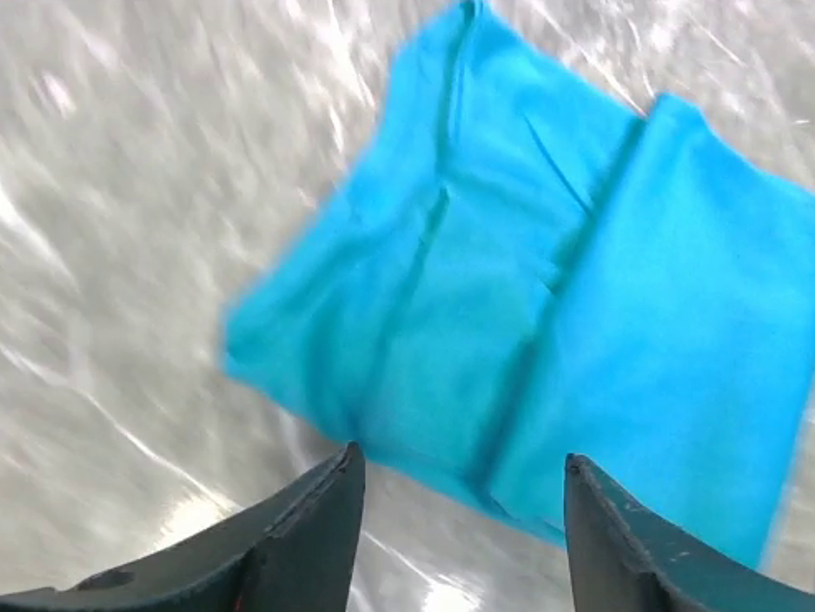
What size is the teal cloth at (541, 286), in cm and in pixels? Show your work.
Physical span ≈ 24.1 cm
Endpoints: (341, 187), (801, 415)
Span in pixels = sqrt((801 - 341)^2 + (415 - 187)^2) = 513 px
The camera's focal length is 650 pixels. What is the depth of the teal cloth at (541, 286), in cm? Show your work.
Depth = focal length * physical span / span in pixels = 650 * 24.1 / 513 = 30.5 cm
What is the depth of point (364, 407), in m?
0.268
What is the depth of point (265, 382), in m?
0.260
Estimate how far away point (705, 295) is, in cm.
30.7
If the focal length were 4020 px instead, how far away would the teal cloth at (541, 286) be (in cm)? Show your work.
Depth = focal length * physical span / span in pixels = 4020 * 24.1 / 513 = 188.9 cm
